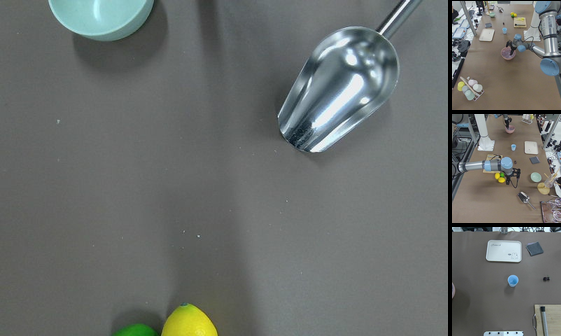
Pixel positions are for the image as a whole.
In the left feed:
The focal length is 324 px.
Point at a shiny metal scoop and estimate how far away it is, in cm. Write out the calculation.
Pixel: (339, 87)
Edge pixels: (325, 38), (383, 102)
Span in the image = √((383 − 325)² + (102 − 38)²) = 86 px
Real span ≈ 9.8 cm
Distance from the camera = focal length × real span / span in the image = 324 × 9.8 / 86 = 36.9 cm
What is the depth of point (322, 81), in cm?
37.2
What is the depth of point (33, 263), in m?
0.434
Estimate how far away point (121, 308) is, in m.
0.414
